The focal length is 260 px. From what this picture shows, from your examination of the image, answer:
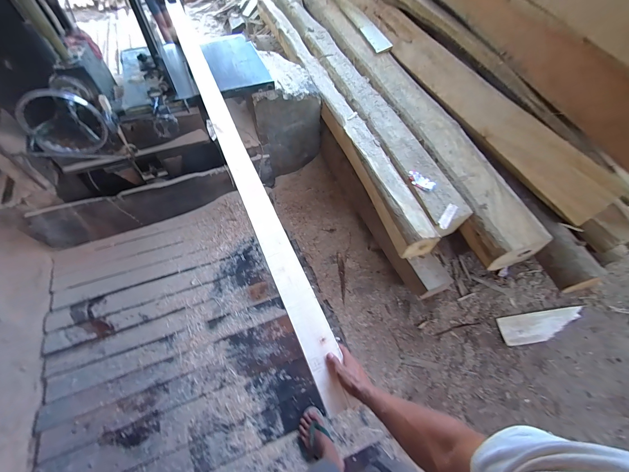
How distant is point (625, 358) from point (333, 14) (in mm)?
2836

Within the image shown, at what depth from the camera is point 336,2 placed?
7.083ft

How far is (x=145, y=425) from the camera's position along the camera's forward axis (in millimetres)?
1249

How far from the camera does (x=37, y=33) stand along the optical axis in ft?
3.631

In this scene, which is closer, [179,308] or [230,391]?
[230,391]

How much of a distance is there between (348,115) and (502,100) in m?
0.767

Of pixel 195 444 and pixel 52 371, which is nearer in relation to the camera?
pixel 195 444

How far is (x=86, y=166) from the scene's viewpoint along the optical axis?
1628mm

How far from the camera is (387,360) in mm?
1431

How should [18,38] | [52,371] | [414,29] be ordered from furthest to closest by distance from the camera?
[414,29] → [52,371] → [18,38]

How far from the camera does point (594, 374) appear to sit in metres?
1.225

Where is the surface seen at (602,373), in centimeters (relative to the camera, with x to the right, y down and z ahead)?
(132.5, 63.2, 121.9)

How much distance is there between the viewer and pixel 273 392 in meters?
1.331

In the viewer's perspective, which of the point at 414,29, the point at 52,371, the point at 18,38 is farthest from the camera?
the point at 414,29

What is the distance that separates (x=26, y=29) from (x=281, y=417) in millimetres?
2007

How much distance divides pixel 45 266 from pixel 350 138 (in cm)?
199.6

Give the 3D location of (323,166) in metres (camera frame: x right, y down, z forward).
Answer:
(0.071, -0.535, 2.030)

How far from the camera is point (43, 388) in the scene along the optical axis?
52.35 inches

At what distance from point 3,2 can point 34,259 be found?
4.310 ft

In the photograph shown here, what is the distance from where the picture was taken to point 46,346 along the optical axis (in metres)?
1.422

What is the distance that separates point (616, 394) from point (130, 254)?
2694 mm

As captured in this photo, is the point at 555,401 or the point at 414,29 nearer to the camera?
the point at 555,401

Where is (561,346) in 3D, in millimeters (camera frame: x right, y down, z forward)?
(1213, 543, 1300)
